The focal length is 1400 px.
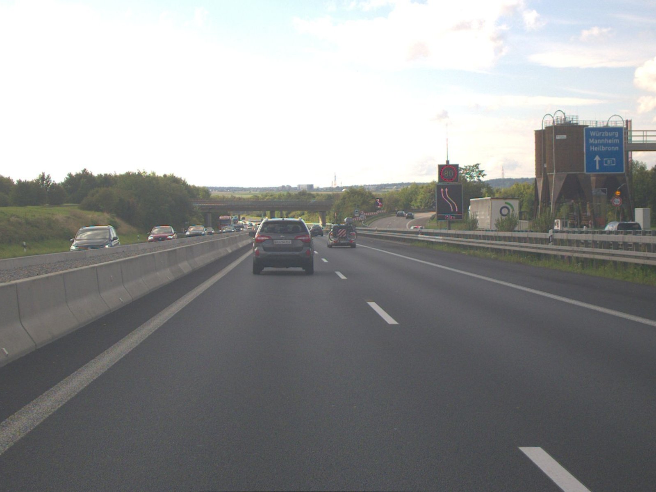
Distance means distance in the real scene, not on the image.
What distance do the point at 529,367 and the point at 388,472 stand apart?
21.2ft

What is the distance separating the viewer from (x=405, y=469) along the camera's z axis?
881cm

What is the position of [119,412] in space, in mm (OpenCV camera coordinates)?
(-1691, 1342, 11368)

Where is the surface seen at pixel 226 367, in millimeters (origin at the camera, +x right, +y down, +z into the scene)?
(-1078, 1288, 14941)

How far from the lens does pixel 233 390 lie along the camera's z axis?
42.4ft

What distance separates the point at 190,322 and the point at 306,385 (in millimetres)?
8190

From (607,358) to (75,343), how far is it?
6.58 metres

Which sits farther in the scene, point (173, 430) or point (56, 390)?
point (56, 390)

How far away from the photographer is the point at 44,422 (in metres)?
10.8

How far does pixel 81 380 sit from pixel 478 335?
7159 millimetres

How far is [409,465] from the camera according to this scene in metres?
8.88

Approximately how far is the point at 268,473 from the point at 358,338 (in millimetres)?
10096

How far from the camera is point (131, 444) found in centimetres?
963

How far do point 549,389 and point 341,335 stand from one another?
6.52 metres

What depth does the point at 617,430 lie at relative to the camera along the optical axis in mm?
10531

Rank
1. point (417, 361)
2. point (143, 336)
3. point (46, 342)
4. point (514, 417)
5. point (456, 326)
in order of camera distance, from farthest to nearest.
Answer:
point (456, 326) → point (143, 336) → point (46, 342) → point (417, 361) → point (514, 417)

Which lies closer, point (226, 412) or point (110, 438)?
point (110, 438)

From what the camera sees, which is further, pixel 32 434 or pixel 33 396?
pixel 33 396

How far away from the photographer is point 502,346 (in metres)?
17.5

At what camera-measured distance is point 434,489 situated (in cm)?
812

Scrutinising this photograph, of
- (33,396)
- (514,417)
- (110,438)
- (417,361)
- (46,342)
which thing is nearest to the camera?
(110,438)

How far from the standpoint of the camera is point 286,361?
15.6 m

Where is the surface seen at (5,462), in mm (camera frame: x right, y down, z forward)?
(-2067, 1379, 8974)
